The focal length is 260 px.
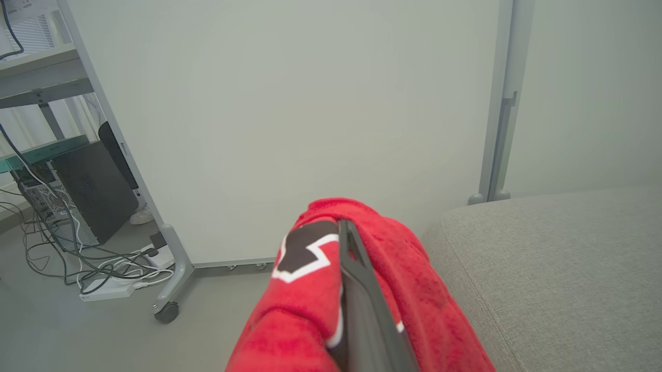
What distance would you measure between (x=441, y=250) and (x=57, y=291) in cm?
132.9

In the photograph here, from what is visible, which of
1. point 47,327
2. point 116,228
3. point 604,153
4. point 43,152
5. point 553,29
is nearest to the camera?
point 553,29

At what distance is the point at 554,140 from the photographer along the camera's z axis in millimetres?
633

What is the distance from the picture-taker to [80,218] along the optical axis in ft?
3.680

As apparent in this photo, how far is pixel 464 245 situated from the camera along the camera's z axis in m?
0.356

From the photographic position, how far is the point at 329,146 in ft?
2.174

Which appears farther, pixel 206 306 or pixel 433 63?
pixel 206 306

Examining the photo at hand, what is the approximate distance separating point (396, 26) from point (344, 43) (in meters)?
0.117

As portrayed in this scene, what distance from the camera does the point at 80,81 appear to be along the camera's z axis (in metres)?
0.666

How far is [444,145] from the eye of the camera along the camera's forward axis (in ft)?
2.137

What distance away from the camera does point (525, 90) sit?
58.9 cm

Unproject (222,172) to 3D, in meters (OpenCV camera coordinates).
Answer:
(-0.290, -0.034, 0.700)

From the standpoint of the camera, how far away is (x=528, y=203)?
15.80 inches

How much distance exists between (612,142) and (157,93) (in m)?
1.149

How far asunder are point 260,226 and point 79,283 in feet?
2.524

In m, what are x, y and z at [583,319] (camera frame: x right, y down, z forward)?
(0.222, 0.117, 0.212)

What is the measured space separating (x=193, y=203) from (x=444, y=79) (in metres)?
0.739

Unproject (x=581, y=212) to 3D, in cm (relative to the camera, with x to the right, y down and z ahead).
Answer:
(35.0, 3.9, 34.4)

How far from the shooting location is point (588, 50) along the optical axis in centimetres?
54.5

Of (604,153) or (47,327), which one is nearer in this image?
(604,153)

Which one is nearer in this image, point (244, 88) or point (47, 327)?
point (244, 88)

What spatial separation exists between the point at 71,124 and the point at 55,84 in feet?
3.422

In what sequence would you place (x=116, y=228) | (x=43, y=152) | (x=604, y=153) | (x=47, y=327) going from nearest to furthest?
(x=604, y=153) < (x=47, y=327) < (x=43, y=152) < (x=116, y=228)
